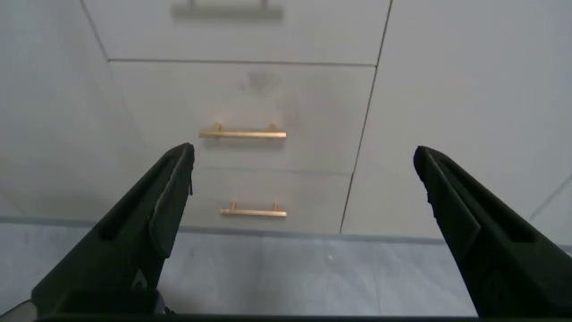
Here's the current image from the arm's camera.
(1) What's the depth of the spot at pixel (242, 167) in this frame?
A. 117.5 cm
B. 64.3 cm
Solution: B
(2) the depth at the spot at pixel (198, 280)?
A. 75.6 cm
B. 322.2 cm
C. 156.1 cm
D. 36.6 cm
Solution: A
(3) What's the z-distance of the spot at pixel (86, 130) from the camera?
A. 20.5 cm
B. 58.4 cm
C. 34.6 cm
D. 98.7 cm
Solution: B
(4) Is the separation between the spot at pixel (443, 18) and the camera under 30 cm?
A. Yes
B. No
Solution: B
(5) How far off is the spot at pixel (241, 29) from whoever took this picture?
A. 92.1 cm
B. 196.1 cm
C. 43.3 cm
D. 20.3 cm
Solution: C
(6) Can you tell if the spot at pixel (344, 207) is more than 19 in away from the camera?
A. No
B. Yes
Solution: B
